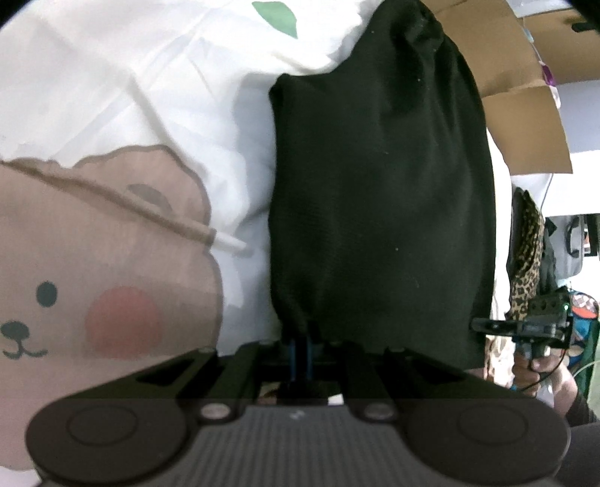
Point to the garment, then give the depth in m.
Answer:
[379, 195], 0.175 m

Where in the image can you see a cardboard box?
(521, 112)

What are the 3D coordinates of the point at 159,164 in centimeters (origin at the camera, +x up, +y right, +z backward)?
(4.6, -6.6, -10.9)

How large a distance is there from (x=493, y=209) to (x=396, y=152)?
24.7cm

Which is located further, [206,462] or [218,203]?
[218,203]

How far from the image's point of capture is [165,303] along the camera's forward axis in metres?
0.111

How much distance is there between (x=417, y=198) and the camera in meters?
0.205

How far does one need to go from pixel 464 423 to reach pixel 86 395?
0.094 m

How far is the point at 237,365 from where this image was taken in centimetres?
8.2

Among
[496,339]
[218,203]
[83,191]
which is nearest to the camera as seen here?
[83,191]

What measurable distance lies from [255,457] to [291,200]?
0.389 feet

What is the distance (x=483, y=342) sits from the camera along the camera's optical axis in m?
0.332

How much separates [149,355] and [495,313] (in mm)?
523

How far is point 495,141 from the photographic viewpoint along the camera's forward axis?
1.559 ft

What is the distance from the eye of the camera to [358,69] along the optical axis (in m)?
0.184

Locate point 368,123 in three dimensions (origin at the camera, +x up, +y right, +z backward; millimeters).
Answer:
(101, 48, -174)

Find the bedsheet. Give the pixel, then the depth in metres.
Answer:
(150,93), 0.102 metres

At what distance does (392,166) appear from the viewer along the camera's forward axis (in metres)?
0.185

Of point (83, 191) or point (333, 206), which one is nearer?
point (83, 191)

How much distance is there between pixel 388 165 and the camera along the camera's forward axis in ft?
0.599
